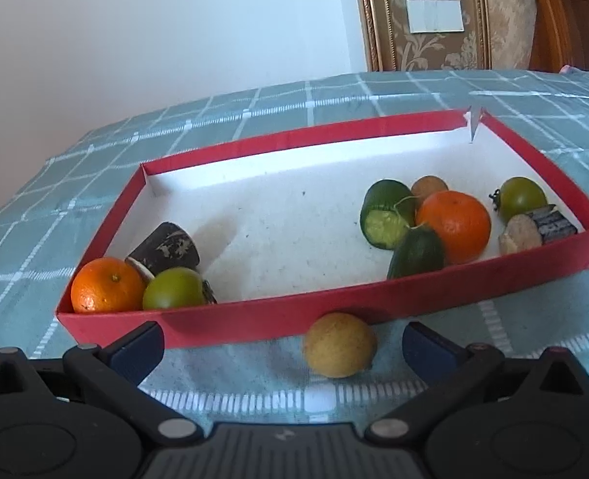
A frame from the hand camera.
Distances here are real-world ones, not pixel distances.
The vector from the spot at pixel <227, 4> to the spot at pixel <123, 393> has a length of 34 inches.
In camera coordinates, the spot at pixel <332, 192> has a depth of 11 inches.
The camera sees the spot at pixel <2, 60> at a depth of 24 inches.
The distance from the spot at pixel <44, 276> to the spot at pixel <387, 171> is 12 inches.
